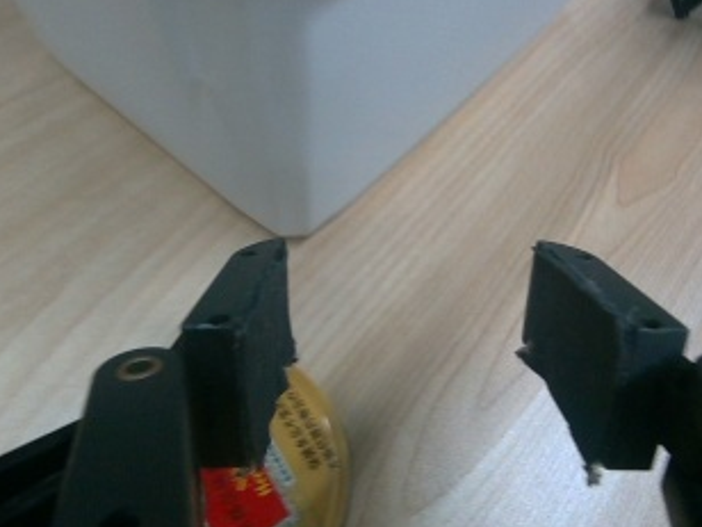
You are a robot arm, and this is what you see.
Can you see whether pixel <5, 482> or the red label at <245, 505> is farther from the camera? The red label at <245, 505>.
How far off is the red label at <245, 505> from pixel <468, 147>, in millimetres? 161 millimetres.
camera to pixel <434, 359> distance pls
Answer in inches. 6.5 inches.
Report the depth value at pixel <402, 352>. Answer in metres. 0.166 metres.
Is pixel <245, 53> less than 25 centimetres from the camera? Yep.
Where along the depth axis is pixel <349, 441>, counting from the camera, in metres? 0.152 metres.
